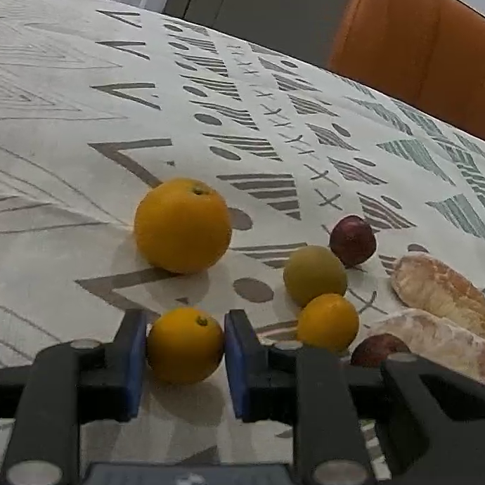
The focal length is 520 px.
1. Sweeping a vertical line from the image's left edge toward its right, would it reach the yellow-green fruit at (312, 273) before the small orange at (187, 339)? Return JSON.
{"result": "no"}
2. Would the lens need a longer focus distance for the small orange at (187, 339) than for the large orange at (183, 231)? Return JSON.
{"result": "no"}
3. Shifting my gaze from the yellow-green fruit at (312, 273) to the small orange at (187, 339) in this shot, do my eyes move right or left? Return JSON.
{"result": "left"}
4. If the photo were rotated a quarter turn clockwise, would the dark red fruit at (351, 237) end up nearer the top or bottom? Return JSON.
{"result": "bottom"}
5. Towing the yellow-green fruit at (312, 273) and the small orange at (187, 339) away from the lens together, is the small orange at (187, 339) the trailing one? Return JSON.
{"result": "yes"}
